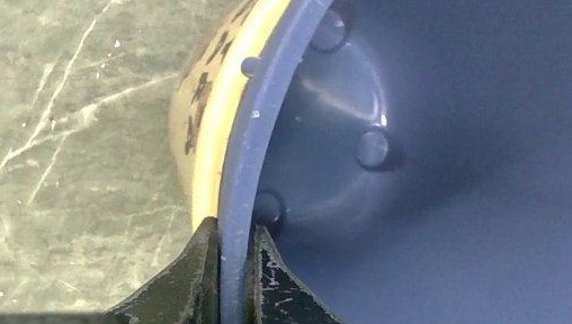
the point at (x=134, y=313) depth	0.077 m
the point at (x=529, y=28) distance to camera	0.223 m
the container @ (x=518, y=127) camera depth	0.247 m
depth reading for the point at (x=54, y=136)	0.363 m
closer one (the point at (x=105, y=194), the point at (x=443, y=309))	The point at (x=443, y=309)
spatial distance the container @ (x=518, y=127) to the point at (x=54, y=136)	0.315 m
